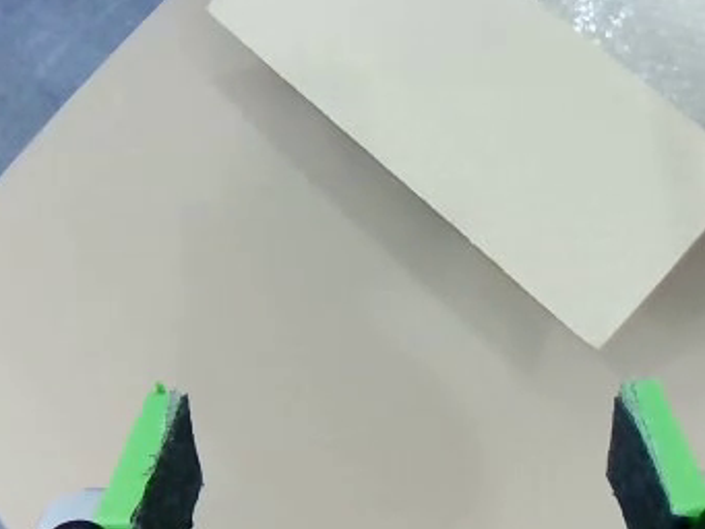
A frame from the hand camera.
Question: How far does the spot at (402, 432) sit from the spot at (15, 168) in metres?
Answer: 0.353

Question: depth check: the spot at (15, 168) vs the spot at (402, 432), which is farther
Answer: spot at (15, 168)

Question: From this vantage point, how far off is the spot at (683, 56) in metres?
Answer: 0.446

Question: What's the z-distance of the spot at (517, 313) from the camera in metres?
Answer: 0.451

Question: Between the spot at (505, 156) and the spot at (424, 224), which is at greater depth?
Answer: spot at (424, 224)

Question: how far is the spot at (424, 224) from the spot at (683, 56) in real life
(Unit: metres)
Answer: 0.205

